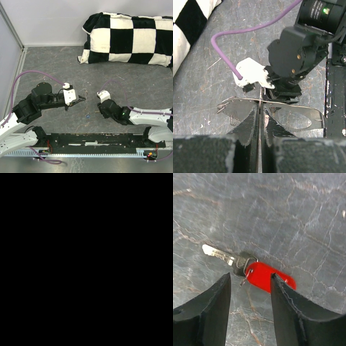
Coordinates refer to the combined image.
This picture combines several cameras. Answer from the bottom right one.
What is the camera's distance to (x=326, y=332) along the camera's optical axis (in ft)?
0.15

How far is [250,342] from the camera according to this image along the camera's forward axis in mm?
177

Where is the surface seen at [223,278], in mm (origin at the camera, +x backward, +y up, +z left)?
(-129, -13, 25)

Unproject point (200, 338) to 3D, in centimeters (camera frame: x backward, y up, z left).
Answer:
(-6.0, -2.6, 1.9)

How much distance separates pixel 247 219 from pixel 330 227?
0.246ft

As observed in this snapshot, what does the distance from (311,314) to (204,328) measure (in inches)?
1.55

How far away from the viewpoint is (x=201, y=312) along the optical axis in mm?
72

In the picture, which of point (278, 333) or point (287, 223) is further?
point (287, 223)

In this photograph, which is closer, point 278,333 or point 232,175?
point 278,333

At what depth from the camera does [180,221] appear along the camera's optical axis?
166 millimetres

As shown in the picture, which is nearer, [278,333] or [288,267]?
[278,333]

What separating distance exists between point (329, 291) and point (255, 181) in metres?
0.12

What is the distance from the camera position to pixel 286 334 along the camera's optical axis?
79 millimetres

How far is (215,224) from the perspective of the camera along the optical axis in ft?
0.55

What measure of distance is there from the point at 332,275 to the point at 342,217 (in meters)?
0.05

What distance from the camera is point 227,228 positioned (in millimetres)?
167

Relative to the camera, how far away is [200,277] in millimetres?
171
